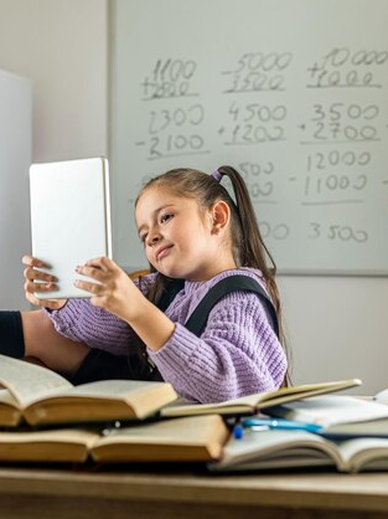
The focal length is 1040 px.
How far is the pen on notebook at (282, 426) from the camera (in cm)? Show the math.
Edges: (232, 431), (320, 425)
Physical size ~ 10.3 cm
Size in the image = sqrt((320 - 232)**2 + (431 - 425)**2) = 88 px
Depth = focal length * physical size / size in the image = 1040 * 10.3 / 88 = 121.7 cm
